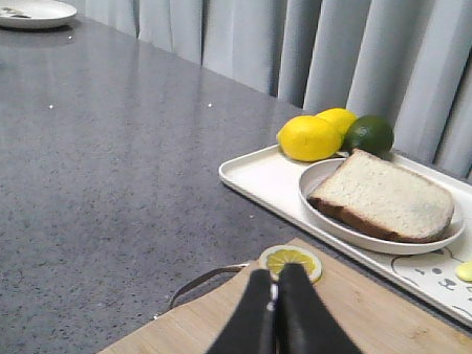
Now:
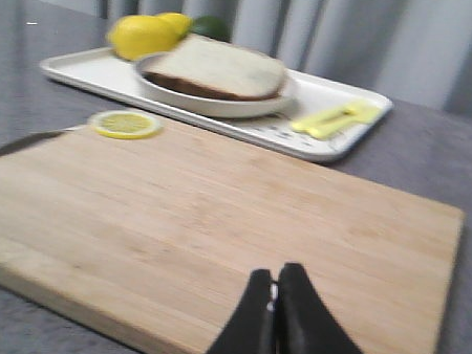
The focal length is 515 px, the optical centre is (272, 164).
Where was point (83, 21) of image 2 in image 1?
[254, 101]
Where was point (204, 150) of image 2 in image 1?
[364, 310]
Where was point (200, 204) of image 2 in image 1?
out of view
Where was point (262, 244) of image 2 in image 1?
out of view
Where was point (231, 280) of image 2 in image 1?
out of view
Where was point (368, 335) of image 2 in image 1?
out of view
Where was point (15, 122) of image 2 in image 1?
[192, 243]
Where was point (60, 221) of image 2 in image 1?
out of view
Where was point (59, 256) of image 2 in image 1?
out of view
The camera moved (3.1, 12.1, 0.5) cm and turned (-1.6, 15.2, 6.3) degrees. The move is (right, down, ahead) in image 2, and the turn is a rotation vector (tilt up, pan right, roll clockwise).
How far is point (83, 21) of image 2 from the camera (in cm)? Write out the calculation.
Match in image 1: (254, 101)
Lens distortion: small
Corrected for the turn = (254, 101) rotated by (1.6, -15.2, -6.3) degrees = (104, 93)
Shift in y = 93 − 21 = 72 px
Pixels from centre = 93 − 164 = -71 px
Depth = (focal length × move down − pixels from centre × move ahead) ÷ shift = (515 × 12.1 − (-71) × 0.5) ÷ 72 = (6231.5 − (-35.5)) ÷ 72 = 6267 ÷ 72 = 87.0 cm
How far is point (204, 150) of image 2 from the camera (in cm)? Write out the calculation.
Match in image 1: (364, 310)
Lens distortion: small
Corrected for the turn = (364, 310) rotated by (1.6, -15.2, -6.3) degrees = (241, 289)
Shift in y = 289 − 150 = 139 px
Pixels from centre = 289 − 164 = 125 px
Depth = (focal length × move down − pixels from centre × move ahead) ÷ shift = (515 × 12.1 − 125 × 0.5) ÷ 139 = (6231.5 − 62.5) ÷ 139 = 6169 ÷ 139 = 44.4 cm
